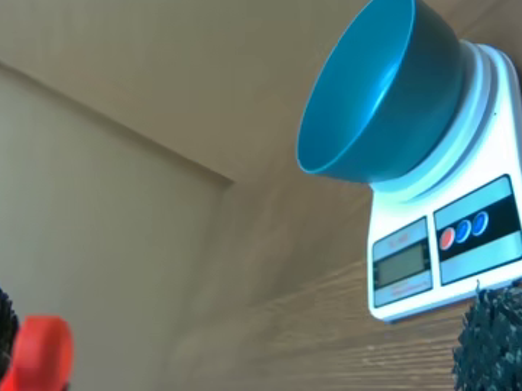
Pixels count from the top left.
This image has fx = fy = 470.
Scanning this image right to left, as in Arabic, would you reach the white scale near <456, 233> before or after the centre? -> before
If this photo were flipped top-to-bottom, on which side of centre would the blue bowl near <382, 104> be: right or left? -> right
